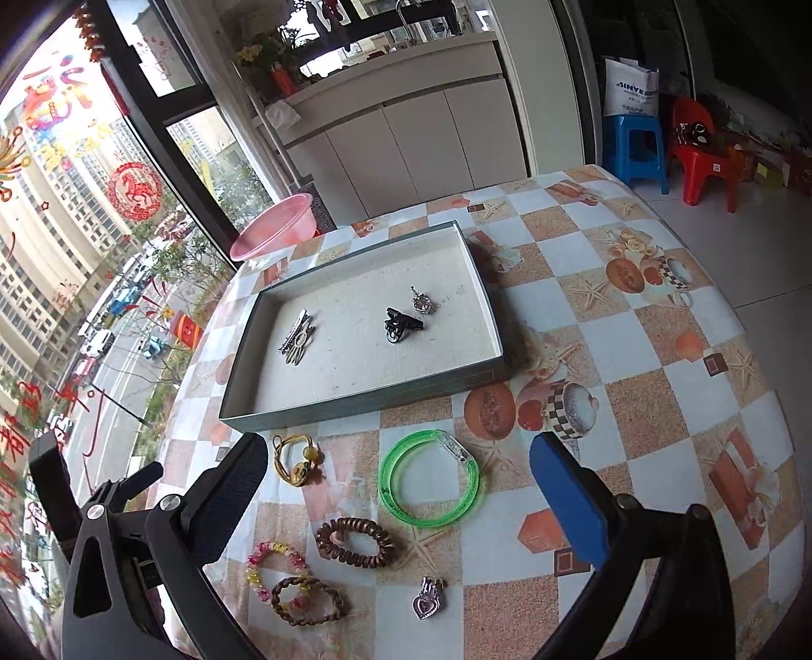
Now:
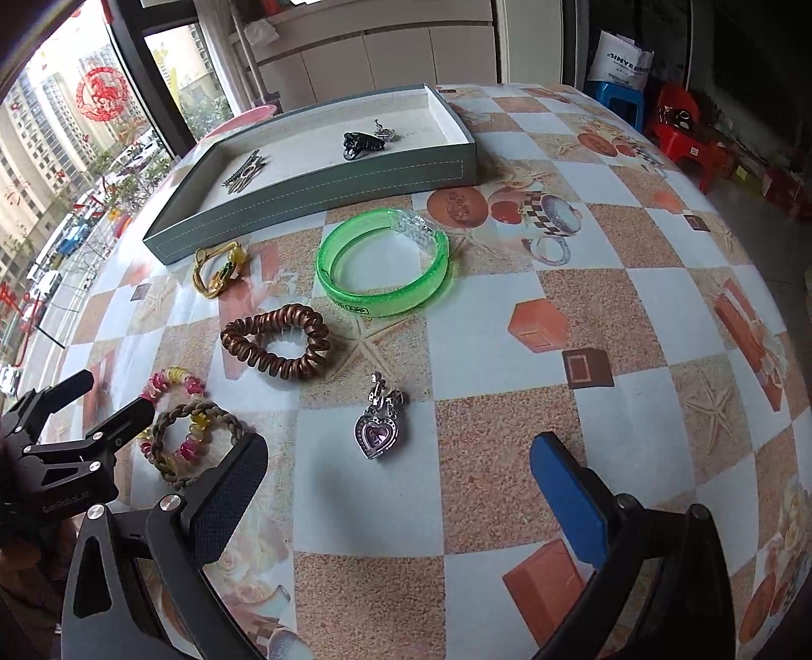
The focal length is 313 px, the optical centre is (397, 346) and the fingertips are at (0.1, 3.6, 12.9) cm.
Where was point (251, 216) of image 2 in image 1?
[316, 414]
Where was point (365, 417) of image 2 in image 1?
[419, 596]
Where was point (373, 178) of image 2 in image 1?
[417, 391]
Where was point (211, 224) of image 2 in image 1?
[282, 418]
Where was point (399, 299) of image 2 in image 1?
[442, 522]
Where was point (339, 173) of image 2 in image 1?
[388, 391]
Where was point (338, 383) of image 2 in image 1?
[401, 570]
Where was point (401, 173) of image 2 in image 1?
[441, 386]
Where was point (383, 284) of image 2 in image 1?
[430, 499]
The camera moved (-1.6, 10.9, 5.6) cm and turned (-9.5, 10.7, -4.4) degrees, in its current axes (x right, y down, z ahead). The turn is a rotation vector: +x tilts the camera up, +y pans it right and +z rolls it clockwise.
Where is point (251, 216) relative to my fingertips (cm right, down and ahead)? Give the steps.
Match in image 1: (316, 414)
Lens distortion: too large to triangulate
Depth by eye ≈ 20.5 cm
Right of the camera ≈ -11.1 cm
Down from the camera ≈ -9.9 cm
Offset = (right, down, depth) − fingertips = (-11.1, -9.9, 20.5) − (0.1, 3.6, 12.9) = (-11.2, -13.5, 7.6) cm
Would closing now pinch that exact spot? no
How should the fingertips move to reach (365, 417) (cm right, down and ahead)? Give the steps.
Match in image 1: (419, 596)
Lens distortion: too large to triangulate
Depth by eye ≈ 12.8 cm
Right of the camera = (x − centre x) × depth ÷ focal length = (365 − 397) × 12.8 ÷ 313 = -1.3 cm
Down from the camera = (y − centre y) × depth ÷ focal length = (417 − 346) × 12.8 ÷ 313 = 2.9 cm
Offset = (right, down, depth) − fingertips = (-1.3, 2.9, 12.8) − (0.1, 3.6, 12.9) = (-1.4, -0.7, -0.1) cm
Would closing now pinch that exact spot? yes
